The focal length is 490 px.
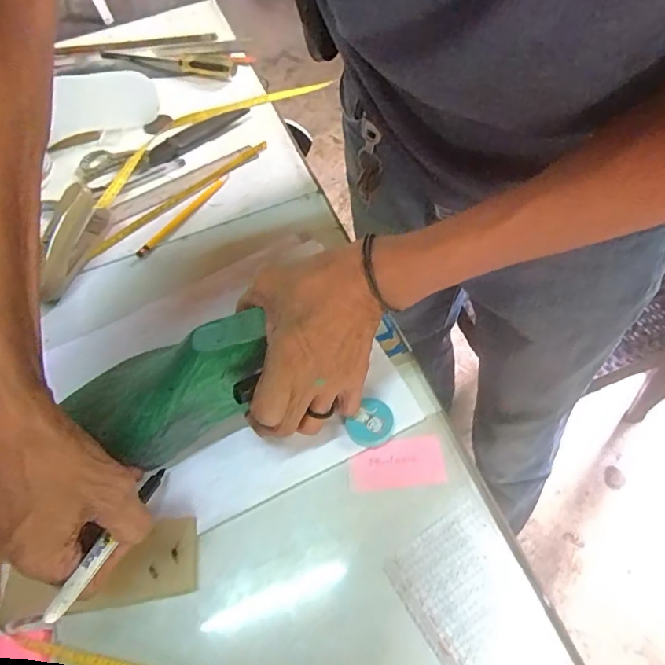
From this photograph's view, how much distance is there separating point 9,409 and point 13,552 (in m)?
0.08

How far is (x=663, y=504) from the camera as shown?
3.356 ft

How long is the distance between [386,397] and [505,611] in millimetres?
172

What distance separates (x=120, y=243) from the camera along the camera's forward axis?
535 mm

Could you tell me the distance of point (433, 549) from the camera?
35.4cm

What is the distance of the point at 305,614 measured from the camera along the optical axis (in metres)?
0.34

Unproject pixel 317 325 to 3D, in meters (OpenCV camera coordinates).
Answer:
(-0.010, -0.005, 0.328)

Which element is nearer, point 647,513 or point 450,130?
point 450,130

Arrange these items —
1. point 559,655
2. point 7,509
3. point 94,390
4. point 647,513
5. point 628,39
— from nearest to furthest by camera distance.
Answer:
point 628,39
point 7,509
point 559,655
point 94,390
point 647,513

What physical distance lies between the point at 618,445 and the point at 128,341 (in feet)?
3.54

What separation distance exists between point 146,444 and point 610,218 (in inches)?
13.31

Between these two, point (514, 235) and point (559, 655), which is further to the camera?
point (559, 655)

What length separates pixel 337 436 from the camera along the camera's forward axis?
1.306 ft

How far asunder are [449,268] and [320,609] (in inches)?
9.86

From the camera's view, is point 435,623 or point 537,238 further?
point 435,623

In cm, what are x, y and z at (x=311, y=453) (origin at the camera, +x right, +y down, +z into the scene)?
(-1.7, 9.8, 39.6)

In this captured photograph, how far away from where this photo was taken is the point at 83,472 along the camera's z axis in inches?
10.99

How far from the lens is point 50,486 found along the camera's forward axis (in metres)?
0.27

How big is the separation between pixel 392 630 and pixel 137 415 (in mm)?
236

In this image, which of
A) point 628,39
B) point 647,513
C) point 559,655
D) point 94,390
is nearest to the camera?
point 628,39

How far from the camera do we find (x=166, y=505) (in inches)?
14.94

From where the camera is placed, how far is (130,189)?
58.6 centimetres

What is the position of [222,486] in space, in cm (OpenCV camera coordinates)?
(-8.7, 12.2, 38.6)
